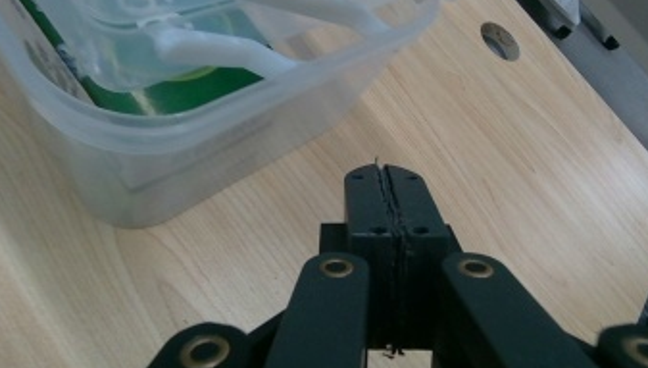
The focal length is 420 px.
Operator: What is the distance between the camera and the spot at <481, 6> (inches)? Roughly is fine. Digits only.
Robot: 17
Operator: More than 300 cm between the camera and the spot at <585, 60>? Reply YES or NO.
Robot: NO.
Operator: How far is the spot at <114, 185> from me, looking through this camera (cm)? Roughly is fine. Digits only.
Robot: 17
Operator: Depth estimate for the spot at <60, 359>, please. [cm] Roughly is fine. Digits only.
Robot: 18
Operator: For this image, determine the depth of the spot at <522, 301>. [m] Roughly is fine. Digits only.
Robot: 0.06
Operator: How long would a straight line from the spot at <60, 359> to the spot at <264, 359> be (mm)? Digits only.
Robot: 156
